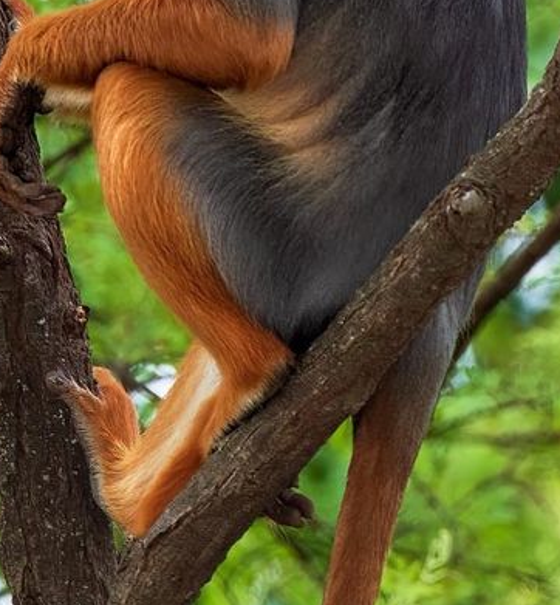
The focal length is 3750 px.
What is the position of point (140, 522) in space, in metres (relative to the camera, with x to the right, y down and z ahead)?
(-0.32, 0.50, 8.53)

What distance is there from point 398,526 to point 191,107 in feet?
13.4

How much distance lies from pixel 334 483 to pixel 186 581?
17.6 feet

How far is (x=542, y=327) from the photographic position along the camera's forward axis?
14.1 meters

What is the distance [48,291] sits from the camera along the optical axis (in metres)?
8.65

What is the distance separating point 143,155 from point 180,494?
0.97 meters

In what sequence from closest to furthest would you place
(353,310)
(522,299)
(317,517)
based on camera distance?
(353,310) → (317,517) → (522,299)

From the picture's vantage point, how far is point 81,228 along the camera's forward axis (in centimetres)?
1220

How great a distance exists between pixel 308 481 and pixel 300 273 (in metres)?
5.03

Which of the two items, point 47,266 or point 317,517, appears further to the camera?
point 317,517

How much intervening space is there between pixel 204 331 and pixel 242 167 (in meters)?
0.43

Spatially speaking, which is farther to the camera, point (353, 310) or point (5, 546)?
point (5, 546)

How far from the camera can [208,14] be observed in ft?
27.6

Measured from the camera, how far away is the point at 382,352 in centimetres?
718

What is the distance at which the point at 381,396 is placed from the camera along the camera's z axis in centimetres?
832

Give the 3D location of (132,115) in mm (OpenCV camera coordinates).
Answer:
(-334, -423, 8461)

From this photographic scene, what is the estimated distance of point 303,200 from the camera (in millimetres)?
8580

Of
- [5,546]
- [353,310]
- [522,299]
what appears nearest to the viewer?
[353,310]

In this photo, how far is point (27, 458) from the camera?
8662mm

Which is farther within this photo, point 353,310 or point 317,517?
point 317,517

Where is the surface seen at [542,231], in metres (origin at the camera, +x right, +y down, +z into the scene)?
(0.86, -0.23, 12.35)

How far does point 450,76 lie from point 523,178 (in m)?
1.88

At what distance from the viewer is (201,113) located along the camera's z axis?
863 cm
